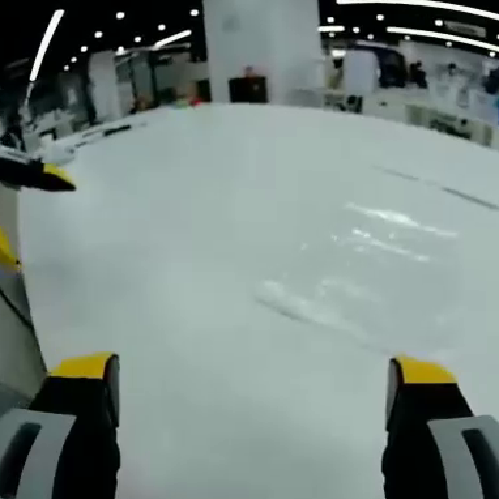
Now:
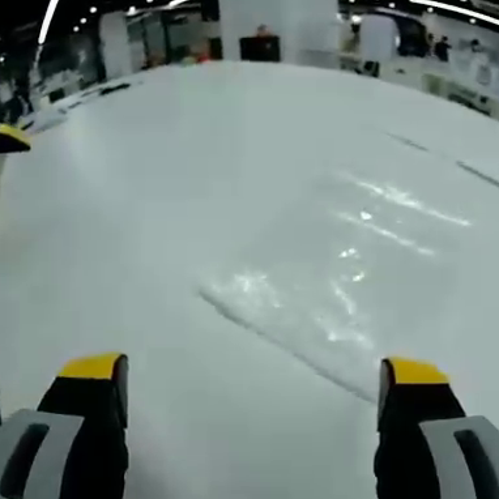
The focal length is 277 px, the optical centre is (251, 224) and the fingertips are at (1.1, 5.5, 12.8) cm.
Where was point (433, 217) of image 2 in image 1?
[428, 237]
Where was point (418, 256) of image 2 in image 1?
[420, 273]
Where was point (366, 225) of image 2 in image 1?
[370, 249]
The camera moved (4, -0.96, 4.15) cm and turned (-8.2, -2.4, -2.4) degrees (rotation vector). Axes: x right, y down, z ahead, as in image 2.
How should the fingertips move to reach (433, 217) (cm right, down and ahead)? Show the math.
Match in image 1: (428, 237)
Lens distortion: too large to triangulate
Depth by eye: about 23.8 cm
Right of the camera: about 18.5 cm
Down from the camera: about -0.7 cm
From the fingertips = (right, down, depth) - fingertips = (18.5, -0.7, 23.8) - (1.1, 5.5, 12.8) = (17.4, -6.2, 11.0) cm
Between the fingers? no
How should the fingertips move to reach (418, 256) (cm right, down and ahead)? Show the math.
Match in image 1: (420, 273)
Lens distortion: too large to triangulate
Depth by eye: about 20.0 cm
Right of the camera: about 14.0 cm
Down from the camera: about 2.7 cm
From the fingertips = (right, down, depth) - fingertips = (14.0, 2.7, 20.0) - (1.1, 5.5, 12.8) = (12.9, -2.8, 7.2) cm
Between the fingers? no
